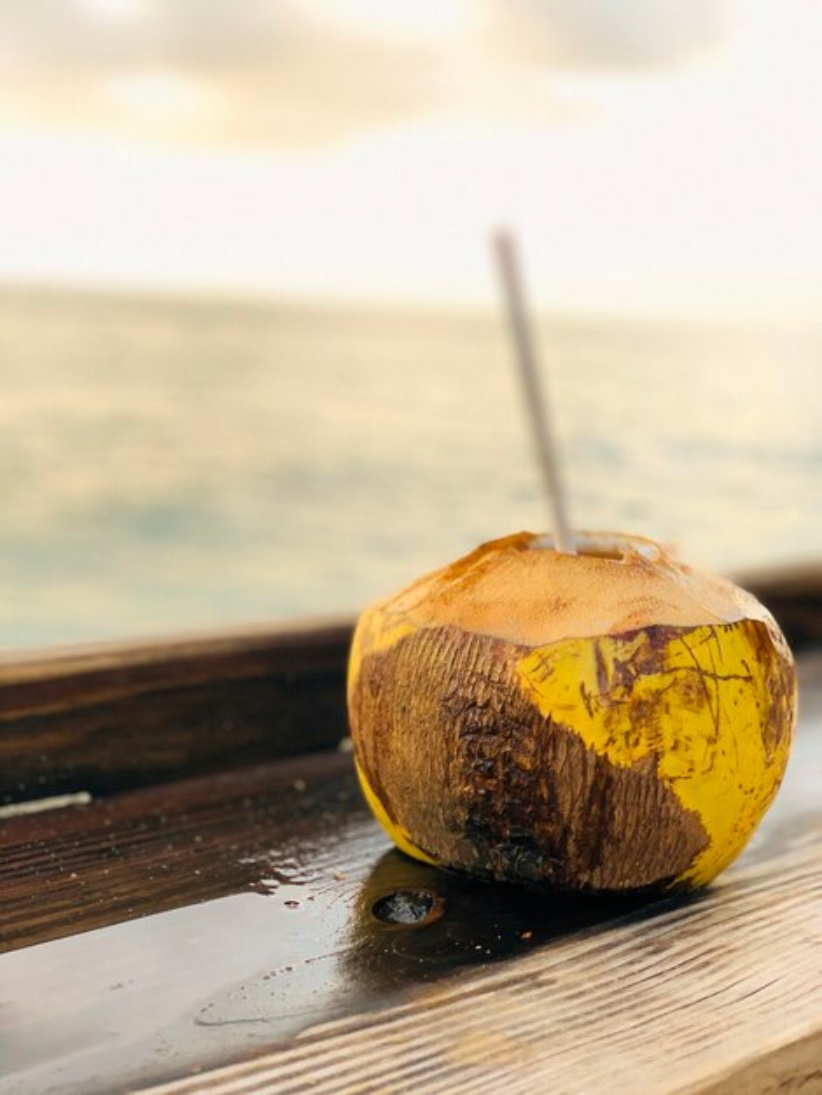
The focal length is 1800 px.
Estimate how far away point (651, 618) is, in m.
0.660
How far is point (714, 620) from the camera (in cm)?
67.0
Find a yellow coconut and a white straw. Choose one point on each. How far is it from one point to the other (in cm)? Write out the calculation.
Yellow coconut: pixel (572, 714), depth ≈ 65.1 cm
White straw: pixel (532, 385), depth ≈ 64.6 cm
Gap in the image plane ≈ 11.9 cm
Depth gap = 65.1 − 64.6 = 0.5 cm
Total distance = √(gap in the image plane² + depth gap²) = √(11.9² + 0.5²) = 11.9 cm
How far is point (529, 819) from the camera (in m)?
0.666
